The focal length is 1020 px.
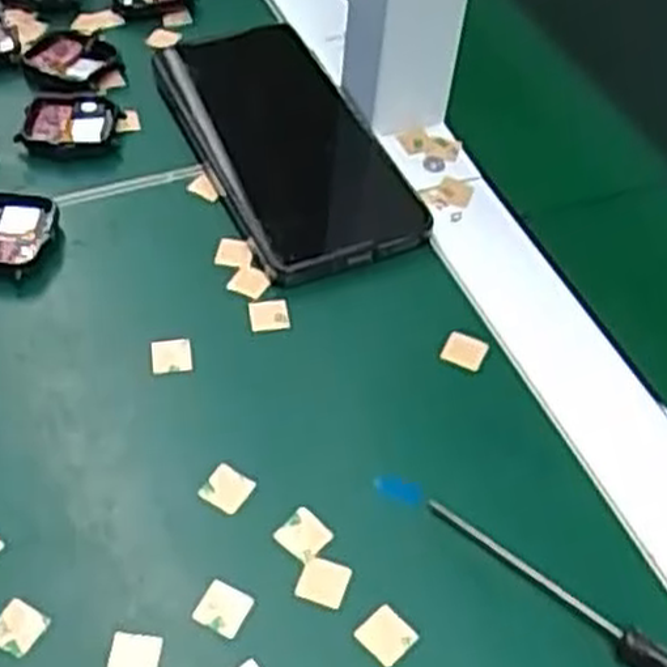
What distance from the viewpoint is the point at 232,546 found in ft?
1.159

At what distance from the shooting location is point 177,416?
0.388 metres

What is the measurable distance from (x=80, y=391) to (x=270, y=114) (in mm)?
188

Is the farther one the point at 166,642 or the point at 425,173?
the point at 425,173

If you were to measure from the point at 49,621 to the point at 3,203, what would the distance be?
0.193 metres

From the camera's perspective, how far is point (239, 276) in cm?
43.2

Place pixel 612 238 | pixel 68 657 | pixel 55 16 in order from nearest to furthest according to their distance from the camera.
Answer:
pixel 68 657
pixel 55 16
pixel 612 238

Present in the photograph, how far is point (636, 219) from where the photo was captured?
78.0 centimetres

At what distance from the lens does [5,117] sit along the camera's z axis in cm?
48.8

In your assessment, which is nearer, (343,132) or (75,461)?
(75,461)

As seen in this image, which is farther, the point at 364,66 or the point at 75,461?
the point at 364,66

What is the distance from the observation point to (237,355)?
0.411 m

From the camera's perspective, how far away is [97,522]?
1.168 ft

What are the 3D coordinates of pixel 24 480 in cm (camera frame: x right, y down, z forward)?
(-11.1, 5.3, 36.4)

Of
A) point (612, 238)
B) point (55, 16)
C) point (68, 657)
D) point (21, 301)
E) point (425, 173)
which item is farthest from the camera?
point (612, 238)

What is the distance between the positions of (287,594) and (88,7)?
368 mm

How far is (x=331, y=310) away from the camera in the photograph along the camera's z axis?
1.404 ft

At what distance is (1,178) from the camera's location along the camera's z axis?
0.462m

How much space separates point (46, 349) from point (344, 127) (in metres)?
0.189

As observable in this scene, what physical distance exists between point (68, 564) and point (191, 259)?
14.7 cm

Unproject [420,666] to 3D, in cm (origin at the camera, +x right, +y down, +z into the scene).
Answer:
(2.7, 10.5, 33.2)

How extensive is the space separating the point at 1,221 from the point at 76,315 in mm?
58

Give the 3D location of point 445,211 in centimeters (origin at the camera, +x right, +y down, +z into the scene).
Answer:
(5.0, -5.5, 46.3)
